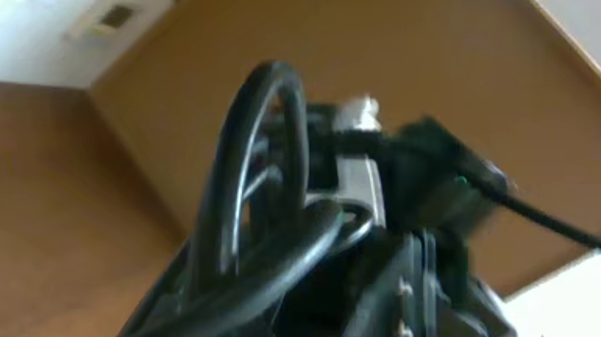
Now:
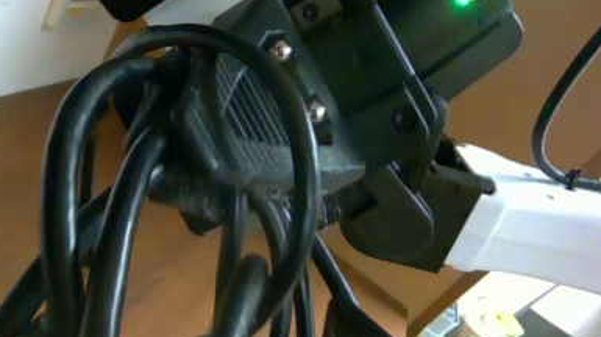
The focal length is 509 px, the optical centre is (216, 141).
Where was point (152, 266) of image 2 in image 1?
[96, 279]
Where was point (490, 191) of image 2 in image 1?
moved
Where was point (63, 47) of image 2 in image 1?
[71, 57]
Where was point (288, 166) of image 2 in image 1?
moved
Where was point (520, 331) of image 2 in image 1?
out of view
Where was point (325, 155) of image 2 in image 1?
moved
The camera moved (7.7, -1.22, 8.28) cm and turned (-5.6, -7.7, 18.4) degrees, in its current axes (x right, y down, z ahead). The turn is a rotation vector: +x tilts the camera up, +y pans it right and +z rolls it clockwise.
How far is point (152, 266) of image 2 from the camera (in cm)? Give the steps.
In image 1: (96, 279)
Lens distortion: small
Without the rotation = (96, 279) rotated by (5.6, 7.7, -18.4) degrees = (207, 244)
Disparity in x = 207 - 152 = 55 px
Pixels from centre = 207 - 216 = -9 px
Depth = (focal length × move right - pixels from centre × move ahead) / disparity = (509 × 7.7 - (-9) × 8.28) / 55 = (3919.3 - (-74.52)) / 55 = 3993.82 / 55 = 72.6 cm
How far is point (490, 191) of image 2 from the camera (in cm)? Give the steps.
In image 1: it moved, so can't triangulate
Depth by eye ≈ 25.4 cm
